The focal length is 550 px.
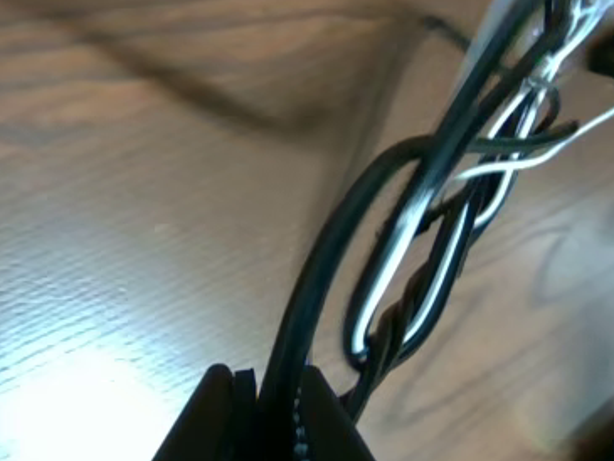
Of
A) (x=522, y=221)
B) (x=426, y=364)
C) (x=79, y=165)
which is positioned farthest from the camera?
(x=522, y=221)

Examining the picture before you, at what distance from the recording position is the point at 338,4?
0.275 m

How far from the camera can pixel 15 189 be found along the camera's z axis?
0.210 metres

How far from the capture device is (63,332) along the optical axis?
0.755 ft

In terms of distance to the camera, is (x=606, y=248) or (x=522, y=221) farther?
(x=606, y=248)

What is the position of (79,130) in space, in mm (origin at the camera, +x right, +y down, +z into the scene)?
(-95, -42, 219)

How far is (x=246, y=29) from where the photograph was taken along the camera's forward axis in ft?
0.822

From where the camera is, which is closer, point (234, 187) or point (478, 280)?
point (234, 187)

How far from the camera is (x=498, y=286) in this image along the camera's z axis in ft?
1.239

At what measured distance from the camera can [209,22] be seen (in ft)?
0.789

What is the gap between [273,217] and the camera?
0.905ft

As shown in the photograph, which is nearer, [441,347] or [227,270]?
[227,270]

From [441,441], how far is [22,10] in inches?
13.61

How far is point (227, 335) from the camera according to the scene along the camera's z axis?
274 millimetres

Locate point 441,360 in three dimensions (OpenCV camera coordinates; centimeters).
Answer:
(8.5, 8.3, 35.9)

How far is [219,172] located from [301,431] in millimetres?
194

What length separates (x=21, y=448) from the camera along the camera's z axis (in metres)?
0.229

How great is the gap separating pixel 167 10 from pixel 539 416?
0.384 metres

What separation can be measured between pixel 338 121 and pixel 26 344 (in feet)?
0.598

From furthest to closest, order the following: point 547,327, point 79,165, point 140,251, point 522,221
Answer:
point 547,327 → point 522,221 → point 140,251 → point 79,165

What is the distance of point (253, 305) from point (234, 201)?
55mm

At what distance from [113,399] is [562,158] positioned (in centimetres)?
32.8

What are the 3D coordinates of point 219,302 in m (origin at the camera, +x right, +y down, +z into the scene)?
(-0.043, 0.035, 0.268)
